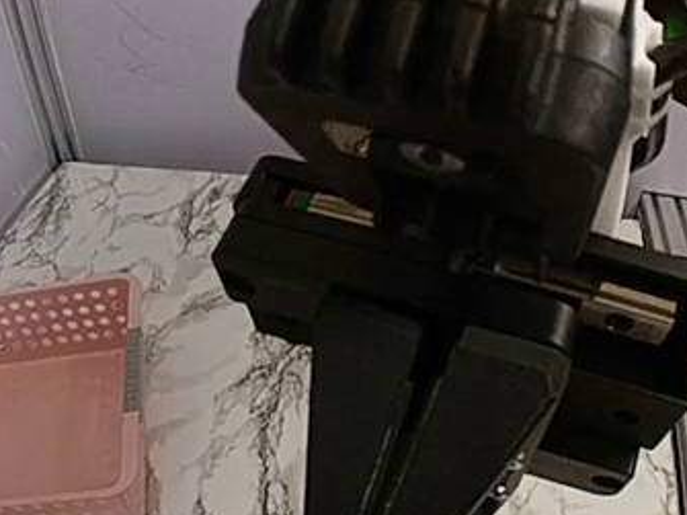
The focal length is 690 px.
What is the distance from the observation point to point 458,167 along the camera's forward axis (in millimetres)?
74

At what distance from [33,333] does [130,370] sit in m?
0.153

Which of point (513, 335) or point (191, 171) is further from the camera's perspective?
point (191, 171)

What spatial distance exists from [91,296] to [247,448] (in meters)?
0.182

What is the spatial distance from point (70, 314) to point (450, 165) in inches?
21.51

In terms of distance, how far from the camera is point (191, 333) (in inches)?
24.11

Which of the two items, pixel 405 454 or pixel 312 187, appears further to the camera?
pixel 312 187

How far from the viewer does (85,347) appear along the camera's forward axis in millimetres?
584

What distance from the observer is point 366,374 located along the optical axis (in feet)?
0.386

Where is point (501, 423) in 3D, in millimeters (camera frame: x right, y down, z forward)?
(26, 27, 110)

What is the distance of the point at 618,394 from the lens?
133mm

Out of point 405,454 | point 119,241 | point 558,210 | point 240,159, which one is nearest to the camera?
point 558,210

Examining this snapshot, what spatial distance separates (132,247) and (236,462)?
29.3cm

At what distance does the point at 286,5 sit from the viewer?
0.058 m

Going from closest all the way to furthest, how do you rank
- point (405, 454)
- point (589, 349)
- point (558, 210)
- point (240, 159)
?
point (558, 210) → point (405, 454) → point (589, 349) → point (240, 159)

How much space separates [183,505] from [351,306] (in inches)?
16.35

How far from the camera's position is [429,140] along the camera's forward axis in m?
0.067

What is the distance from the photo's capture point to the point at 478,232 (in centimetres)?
12.6

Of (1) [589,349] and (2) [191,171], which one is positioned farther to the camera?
(2) [191,171]

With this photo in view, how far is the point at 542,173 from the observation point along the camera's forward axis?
6.7cm

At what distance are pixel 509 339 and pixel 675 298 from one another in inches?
1.43

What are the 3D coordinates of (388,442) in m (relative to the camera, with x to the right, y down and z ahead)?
(0.008, 0.031, 0.113)

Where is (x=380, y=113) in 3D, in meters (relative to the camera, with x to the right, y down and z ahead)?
(0.003, -0.013, 0.062)
